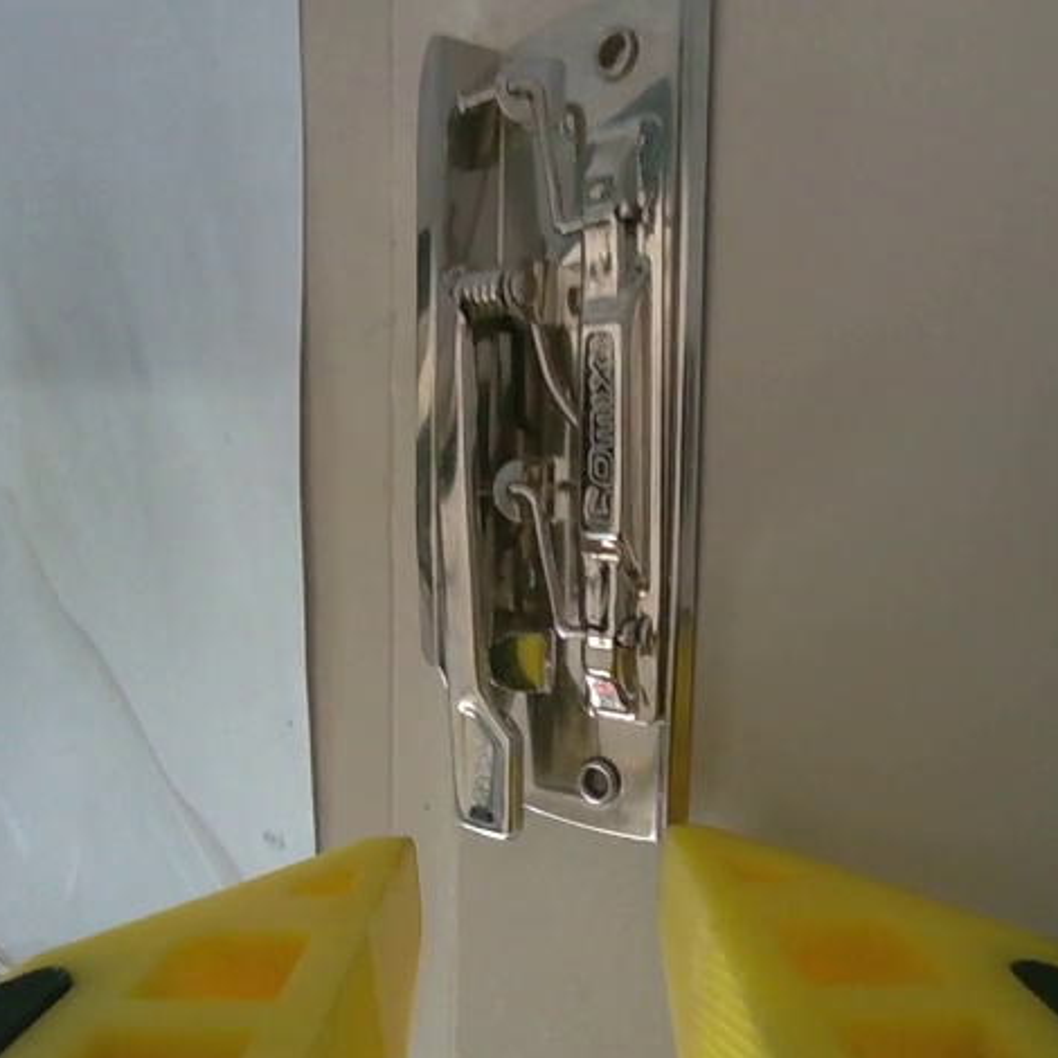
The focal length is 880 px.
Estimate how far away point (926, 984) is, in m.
0.062
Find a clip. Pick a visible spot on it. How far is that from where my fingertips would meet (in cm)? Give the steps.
Where the fingertips would meet: at (539, 874), depth ≈ 9.3 cm
Clip: at (550, 451), depth ≈ 11.2 cm
Ahead = object depth - fingertip depth = 11.2 - 9.3 = 1.9 cm
Right of the fingertips ≈ 0.2 cm
Down from the fingertips ≈ -4.7 cm
Distance = √(ahead² + right² + down²) = √(1.9² + 0.2² + (-4.7)²) = 5.1 cm
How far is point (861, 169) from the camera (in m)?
0.091
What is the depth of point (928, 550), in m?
0.089
